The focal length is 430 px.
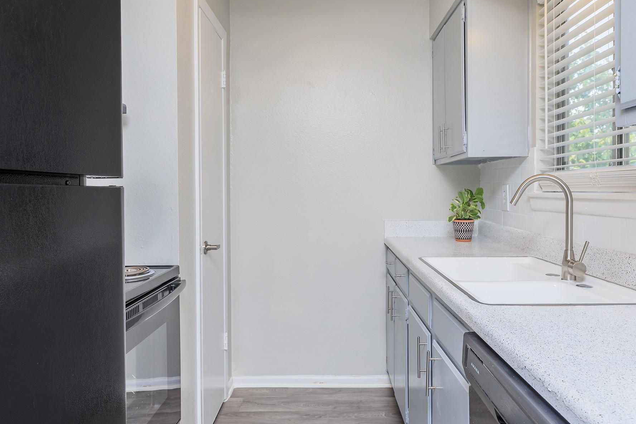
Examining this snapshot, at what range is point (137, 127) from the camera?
1.74 metres

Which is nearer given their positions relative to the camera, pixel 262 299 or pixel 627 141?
pixel 627 141

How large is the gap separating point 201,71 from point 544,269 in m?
1.74

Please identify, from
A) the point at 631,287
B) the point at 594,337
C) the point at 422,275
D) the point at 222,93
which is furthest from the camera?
the point at 222,93

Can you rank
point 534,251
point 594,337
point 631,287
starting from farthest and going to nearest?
point 534,251 > point 631,287 > point 594,337

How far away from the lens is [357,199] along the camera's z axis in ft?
9.11

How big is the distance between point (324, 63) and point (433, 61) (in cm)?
69

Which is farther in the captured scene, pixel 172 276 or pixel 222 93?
pixel 222 93

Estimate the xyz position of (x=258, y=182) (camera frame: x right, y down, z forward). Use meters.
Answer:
(-0.37, -0.19, 2.78)

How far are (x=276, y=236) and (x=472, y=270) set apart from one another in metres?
1.37

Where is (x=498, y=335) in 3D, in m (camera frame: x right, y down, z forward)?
(0.38, 0.26, 0.90)

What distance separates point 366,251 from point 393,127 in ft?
2.68

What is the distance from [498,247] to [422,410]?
92 centimetres

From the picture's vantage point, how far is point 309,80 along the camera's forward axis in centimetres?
273

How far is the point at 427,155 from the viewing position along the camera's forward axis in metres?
2.74

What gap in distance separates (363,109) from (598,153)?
1.46m

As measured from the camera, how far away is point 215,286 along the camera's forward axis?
2.40 metres

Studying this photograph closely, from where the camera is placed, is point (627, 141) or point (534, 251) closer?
point (627, 141)

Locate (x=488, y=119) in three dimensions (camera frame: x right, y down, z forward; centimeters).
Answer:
(82, -45, 202)

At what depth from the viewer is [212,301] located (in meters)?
2.35

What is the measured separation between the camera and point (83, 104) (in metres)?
0.52

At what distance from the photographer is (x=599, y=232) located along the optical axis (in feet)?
4.82

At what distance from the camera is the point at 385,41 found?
270 cm
